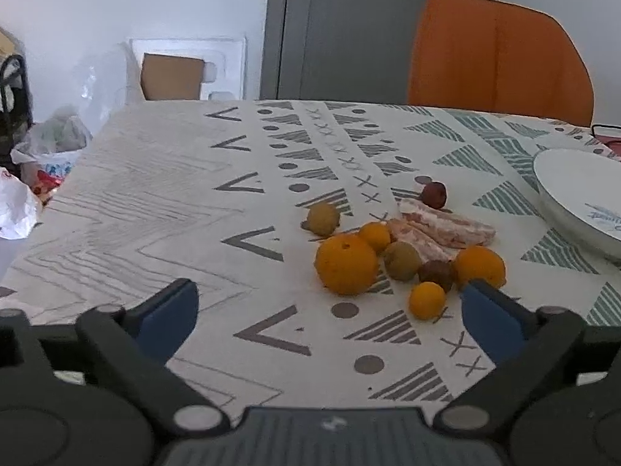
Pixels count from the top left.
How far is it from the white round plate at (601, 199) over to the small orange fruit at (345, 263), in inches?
It comes to 13.5 in.
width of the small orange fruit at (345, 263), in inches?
Close to 1.6 in.
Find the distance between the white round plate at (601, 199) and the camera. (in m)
About 0.459 m from the camera.
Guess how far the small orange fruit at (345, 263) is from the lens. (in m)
Looks like 0.293 m.
